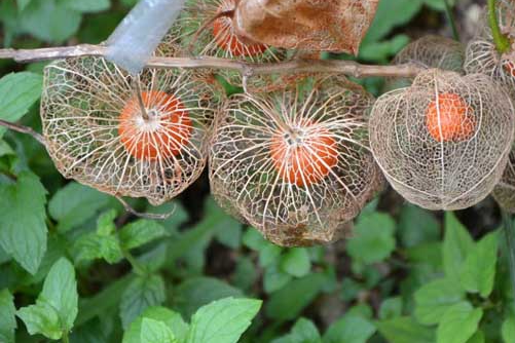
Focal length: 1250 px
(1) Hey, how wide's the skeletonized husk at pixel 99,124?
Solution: ~4.2 cm.
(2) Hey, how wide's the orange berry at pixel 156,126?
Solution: ~1.7 cm.
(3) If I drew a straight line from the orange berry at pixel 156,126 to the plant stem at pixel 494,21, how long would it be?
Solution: ~8.6 cm.
